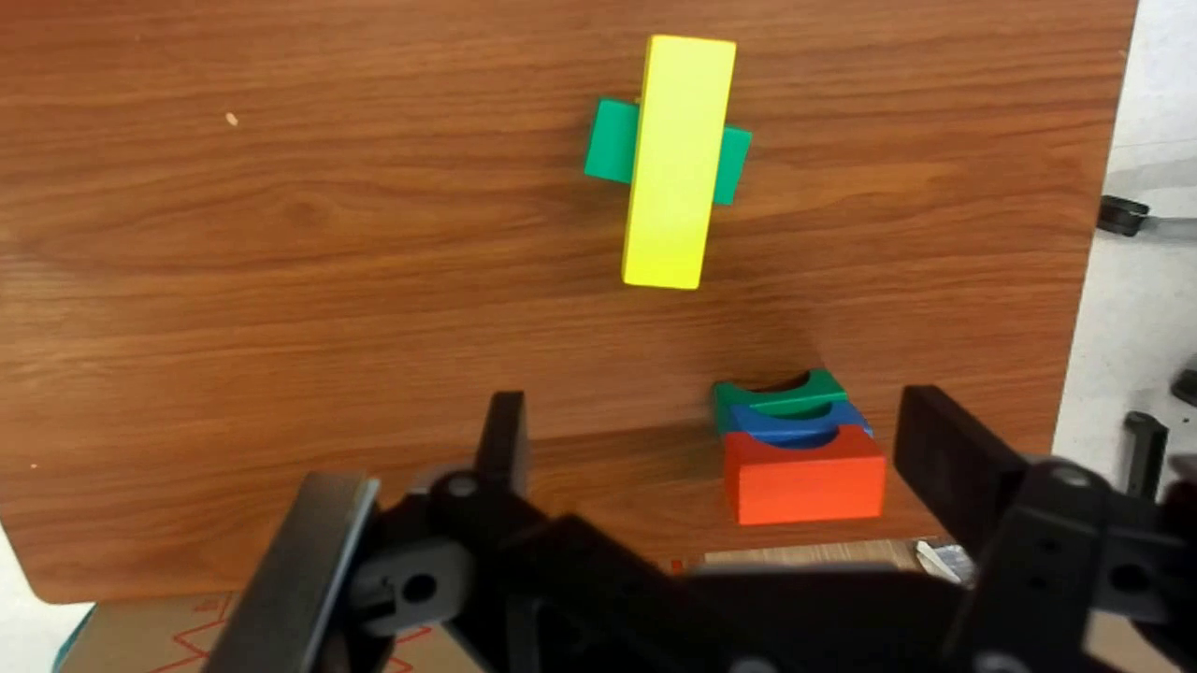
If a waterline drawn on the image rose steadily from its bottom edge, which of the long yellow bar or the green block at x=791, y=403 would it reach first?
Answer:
the green block
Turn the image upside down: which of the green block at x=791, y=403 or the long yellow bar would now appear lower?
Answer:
the long yellow bar
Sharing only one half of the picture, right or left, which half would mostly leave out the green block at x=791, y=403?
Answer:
left
